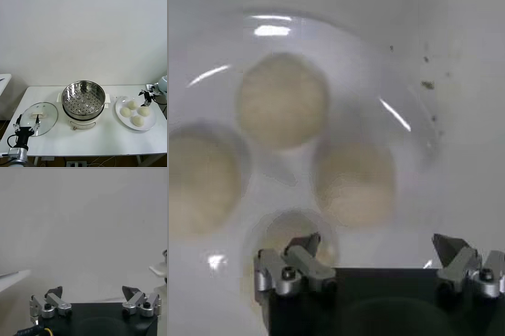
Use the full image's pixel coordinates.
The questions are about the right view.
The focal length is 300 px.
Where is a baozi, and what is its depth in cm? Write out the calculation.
Location: (284, 99)
Opposite edges: (281, 53), (281, 149)
Span in pixels = 149 - 53 = 96 px
True span ~ 8.8 cm
Depth = focal length * true span / span in pixels = 300 * 8.8 / 96 = 27.5 cm
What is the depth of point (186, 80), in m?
0.249
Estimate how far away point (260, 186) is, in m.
0.271
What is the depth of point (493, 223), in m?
0.339
